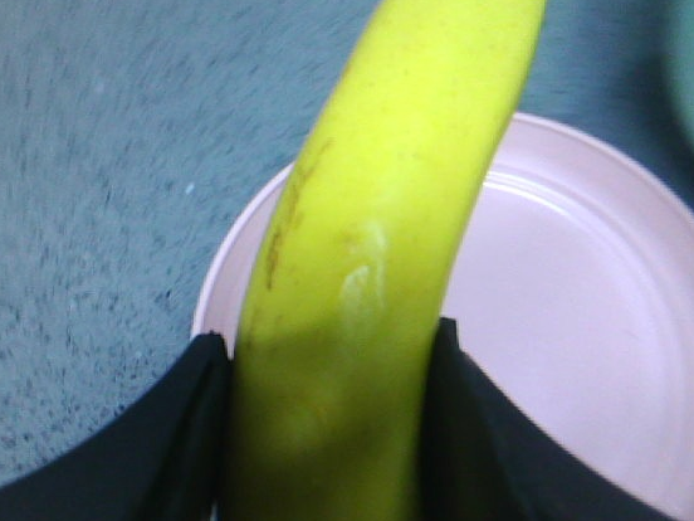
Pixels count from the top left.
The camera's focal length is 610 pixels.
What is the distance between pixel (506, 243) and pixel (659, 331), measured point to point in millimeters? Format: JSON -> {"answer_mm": 64}
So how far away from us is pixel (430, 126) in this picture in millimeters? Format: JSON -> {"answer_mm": 111}
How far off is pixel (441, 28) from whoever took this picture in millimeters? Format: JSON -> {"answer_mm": 116}
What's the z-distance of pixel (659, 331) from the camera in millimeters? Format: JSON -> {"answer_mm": 233}
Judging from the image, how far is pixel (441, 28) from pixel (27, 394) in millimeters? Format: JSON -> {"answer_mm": 202}
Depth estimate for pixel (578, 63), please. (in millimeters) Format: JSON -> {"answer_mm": 286}
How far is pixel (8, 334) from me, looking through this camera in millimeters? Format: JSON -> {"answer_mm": 239}
